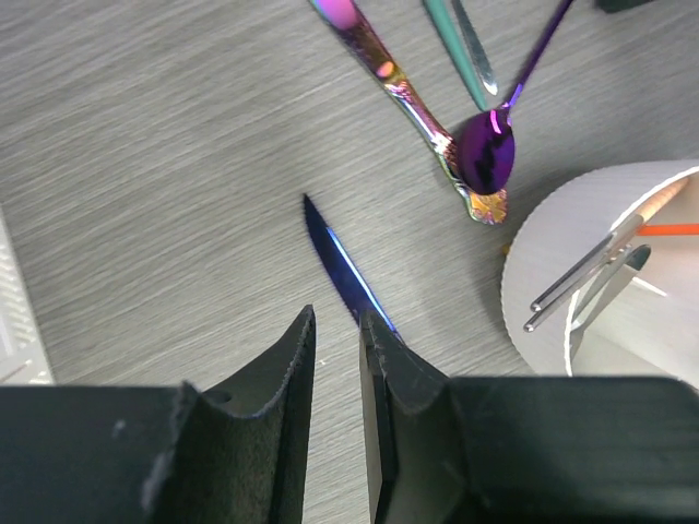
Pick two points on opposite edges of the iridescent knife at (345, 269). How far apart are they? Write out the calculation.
True size ≈ 1.7 cm
Edge pixels: (331, 278), (354, 264)
Size in the image = √((354 − 331)² + (278 − 264)²) = 27 px
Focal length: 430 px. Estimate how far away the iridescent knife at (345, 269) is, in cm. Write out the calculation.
Depth = focal length × true size / size in the image = 430 × 1.7 / 27 = 27.1 cm
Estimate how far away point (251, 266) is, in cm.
26.7
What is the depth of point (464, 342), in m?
0.291
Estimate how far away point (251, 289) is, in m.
0.270
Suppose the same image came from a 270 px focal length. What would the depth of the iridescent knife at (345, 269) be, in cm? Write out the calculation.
Depth = focal length × true size / size in the image = 270 × 1.7 / 27 = 17.0 cm
